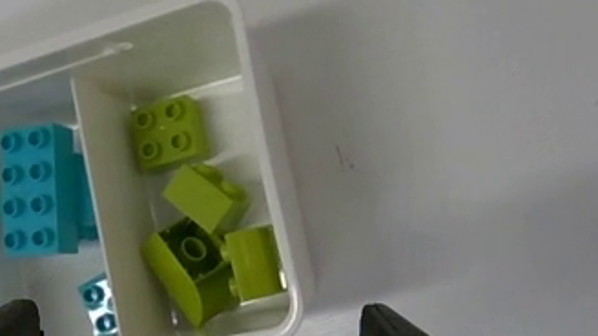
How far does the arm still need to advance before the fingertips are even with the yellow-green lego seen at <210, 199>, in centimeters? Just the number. 14.6
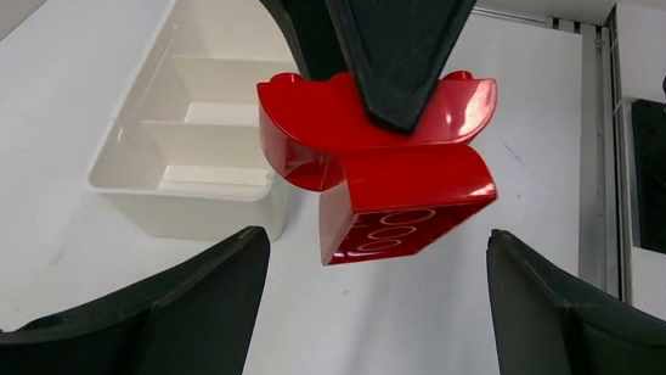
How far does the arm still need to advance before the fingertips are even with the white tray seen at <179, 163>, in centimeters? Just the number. 23.5
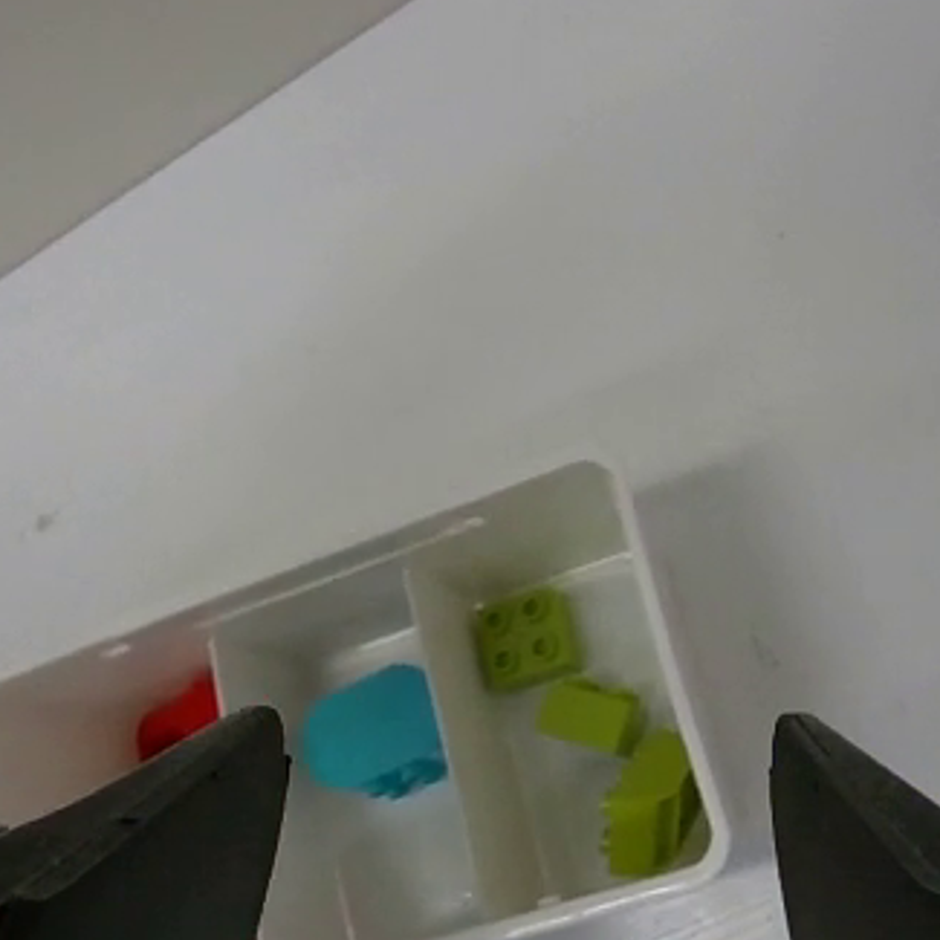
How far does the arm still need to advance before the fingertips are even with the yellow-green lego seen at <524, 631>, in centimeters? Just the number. 18.6
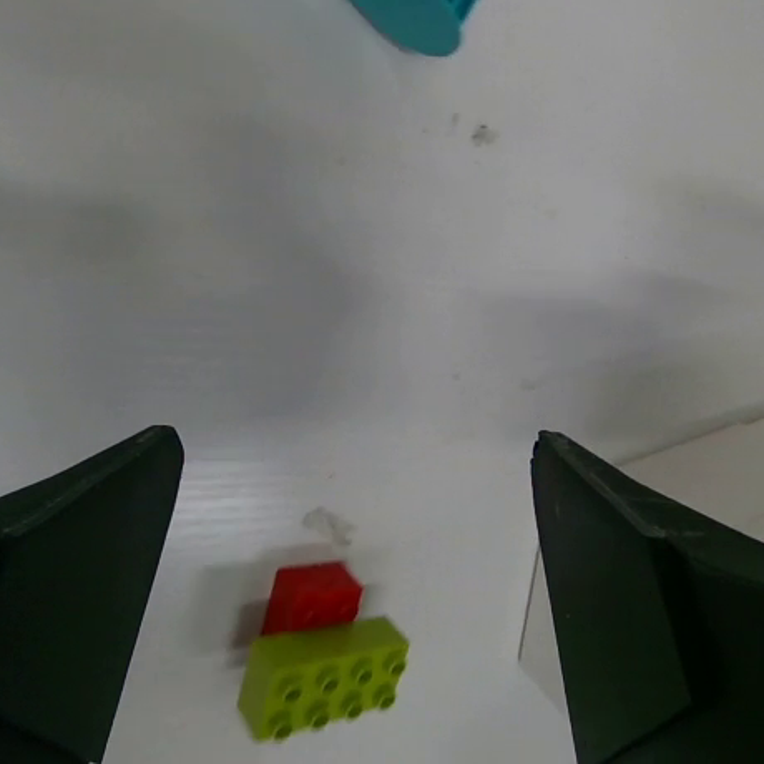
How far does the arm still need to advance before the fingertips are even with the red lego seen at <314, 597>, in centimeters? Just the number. 1.1
